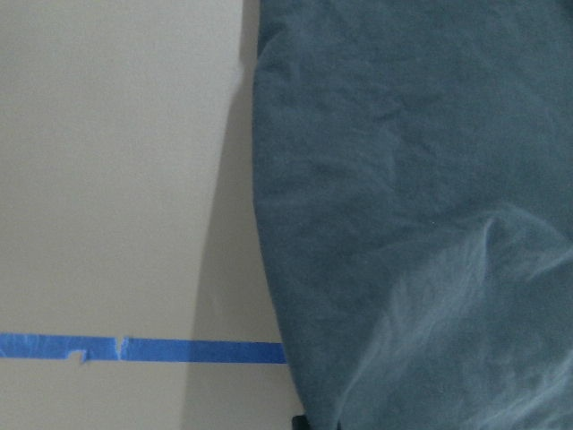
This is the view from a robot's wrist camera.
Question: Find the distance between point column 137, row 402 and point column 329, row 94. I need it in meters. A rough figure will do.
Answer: Approximately 0.17 metres.

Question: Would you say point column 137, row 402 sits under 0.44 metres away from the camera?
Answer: Yes.

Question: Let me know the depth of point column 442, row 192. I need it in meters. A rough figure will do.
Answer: Approximately 0.22 metres.

